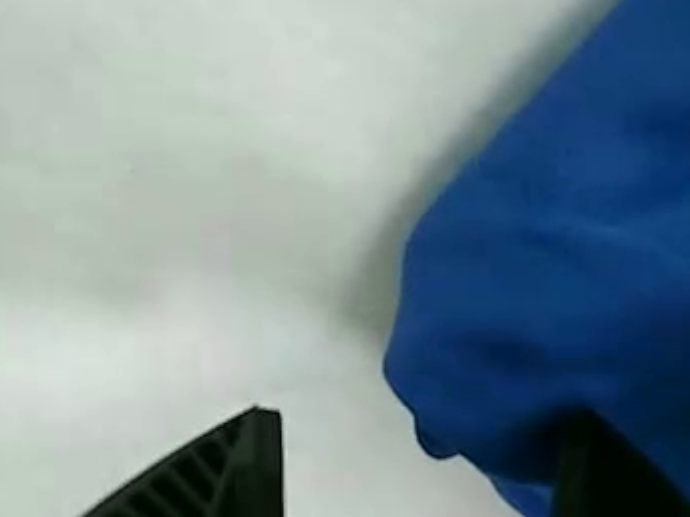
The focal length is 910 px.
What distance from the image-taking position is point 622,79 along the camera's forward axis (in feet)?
0.421

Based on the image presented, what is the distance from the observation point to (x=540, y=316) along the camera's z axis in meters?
0.137

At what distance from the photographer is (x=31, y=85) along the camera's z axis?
127 millimetres

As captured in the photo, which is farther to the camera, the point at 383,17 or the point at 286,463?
the point at 286,463

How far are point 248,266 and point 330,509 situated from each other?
5.1 cm

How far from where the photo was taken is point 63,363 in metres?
0.147

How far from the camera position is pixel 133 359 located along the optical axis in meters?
0.147

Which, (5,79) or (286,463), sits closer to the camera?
(5,79)

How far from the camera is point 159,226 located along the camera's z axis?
0.449 ft

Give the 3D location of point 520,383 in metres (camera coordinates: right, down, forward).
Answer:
(0.027, 0.019, 0.139)

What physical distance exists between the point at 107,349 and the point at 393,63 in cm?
6.4

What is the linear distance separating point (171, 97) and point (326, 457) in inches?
2.66

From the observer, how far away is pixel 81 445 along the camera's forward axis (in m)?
0.155

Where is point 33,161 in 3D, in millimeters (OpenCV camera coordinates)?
(-45, -14, 132)

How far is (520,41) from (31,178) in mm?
72

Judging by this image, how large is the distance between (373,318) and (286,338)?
0.014 meters

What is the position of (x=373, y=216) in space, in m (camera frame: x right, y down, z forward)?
(0.004, -0.006, 0.137)

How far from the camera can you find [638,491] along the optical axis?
10.9 centimetres

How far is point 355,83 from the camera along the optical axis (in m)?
0.128

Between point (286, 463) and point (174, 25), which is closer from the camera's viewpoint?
point (174, 25)
